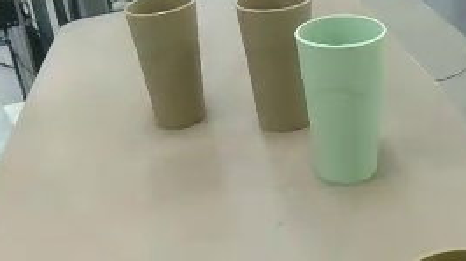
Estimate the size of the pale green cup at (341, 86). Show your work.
Real size ≈ 17.3 cm
Edges: (341, 16), (341, 183)
Apparent size = 183 - 16 = 167 px
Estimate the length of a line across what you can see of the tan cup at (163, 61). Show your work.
Real size ≈ 7.3 cm
Edges: (141, 63), (201, 58)
Apparent size = sqrt((201 - 141)^2 + (63 - 58)^2) = 60 px
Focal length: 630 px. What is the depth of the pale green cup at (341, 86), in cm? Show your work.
Depth = focal length * real size / apparent size = 630 * 17.3 / 167 = 65.3 cm
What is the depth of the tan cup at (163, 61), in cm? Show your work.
Depth = focal length * real size / apparent size = 630 * 7.3 / 60 = 76.7 cm
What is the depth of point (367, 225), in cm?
60.0
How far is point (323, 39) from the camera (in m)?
0.629
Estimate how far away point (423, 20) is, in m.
3.561
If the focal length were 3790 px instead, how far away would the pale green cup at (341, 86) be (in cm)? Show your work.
Depth = focal length * real size / apparent size = 3790 * 17.3 / 167 = 392.6 cm
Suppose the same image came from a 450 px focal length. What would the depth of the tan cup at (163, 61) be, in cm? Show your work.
Depth = focal length * real size / apparent size = 450 * 7.3 / 60 = 54.8 cm
